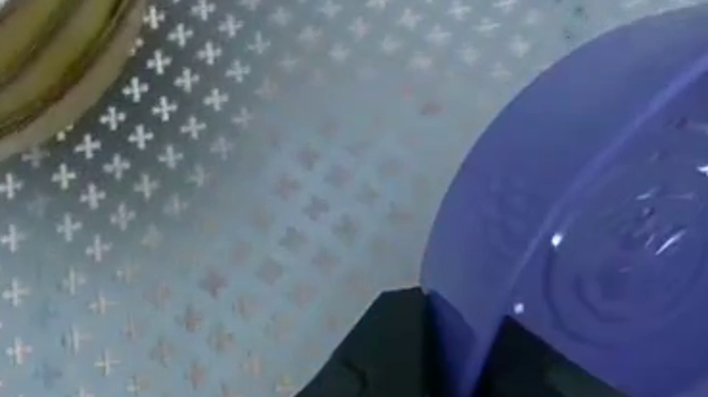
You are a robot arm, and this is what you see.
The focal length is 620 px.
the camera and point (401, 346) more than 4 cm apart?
yes
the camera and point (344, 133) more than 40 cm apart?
no
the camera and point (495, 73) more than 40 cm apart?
no
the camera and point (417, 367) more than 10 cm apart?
no
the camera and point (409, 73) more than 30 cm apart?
no
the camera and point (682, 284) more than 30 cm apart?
no
